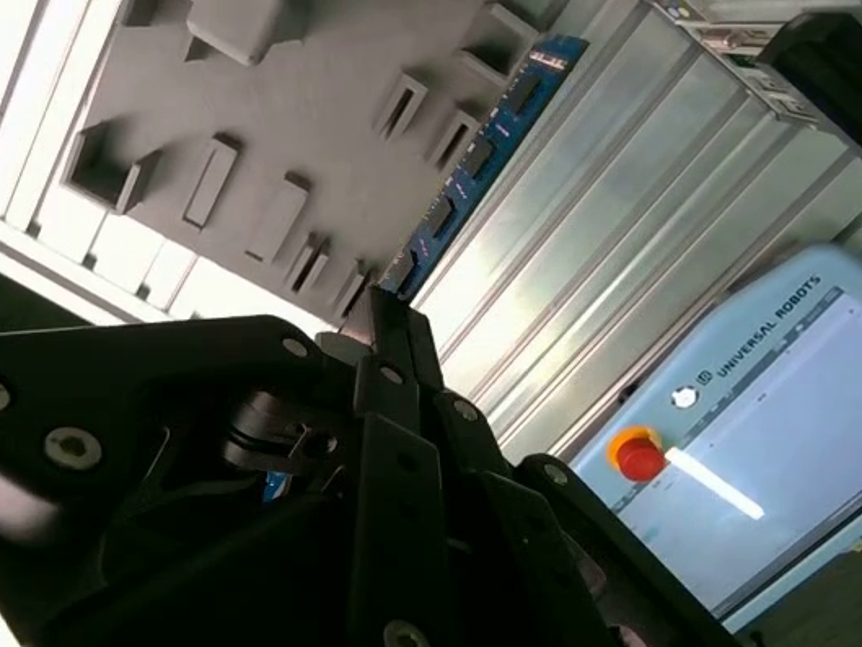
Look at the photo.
[INFO] width of the red button: 2.9 centimeters.
